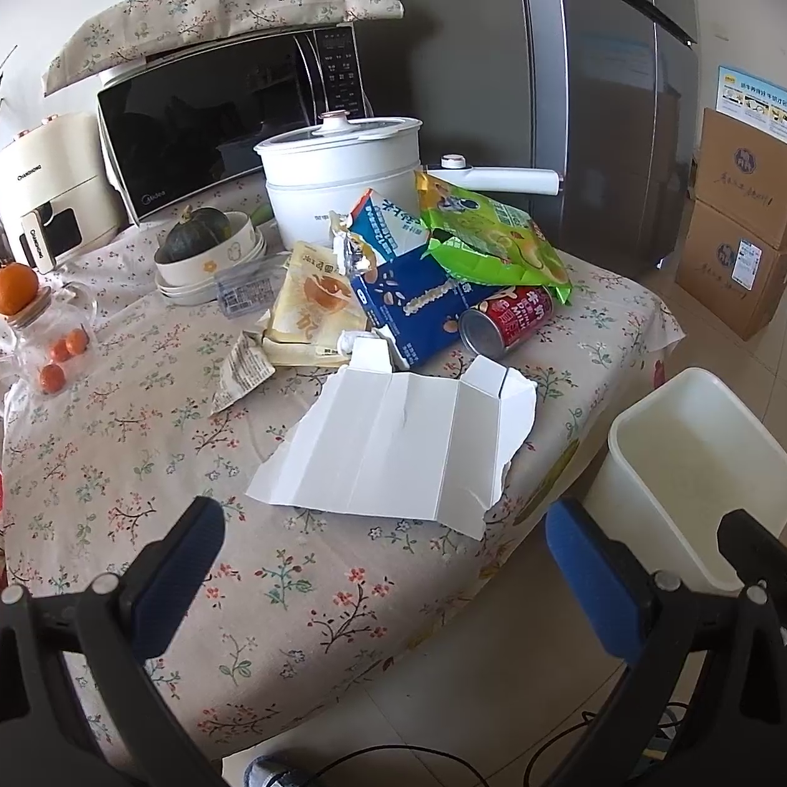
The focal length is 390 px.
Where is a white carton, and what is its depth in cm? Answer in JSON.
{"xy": [385, 443], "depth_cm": 26.6}
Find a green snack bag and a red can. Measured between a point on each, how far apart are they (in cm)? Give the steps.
Green snack bag: at (495, 243), depth ≈ 32.7 cm
Red can: at (509, 316), depth ≈ 30.8 cm
Difference in the image plane ≈ 7.4 cm
Depth difference = 32.7 - 30.8 = 1.9 cm
Straight-line distance = √(difference in the image plane² + depth difference²) = √(7.4² + 1.9²) = 7.6 cm
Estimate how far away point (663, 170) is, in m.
0.692
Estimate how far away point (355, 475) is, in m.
0.252
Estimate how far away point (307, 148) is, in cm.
37.2
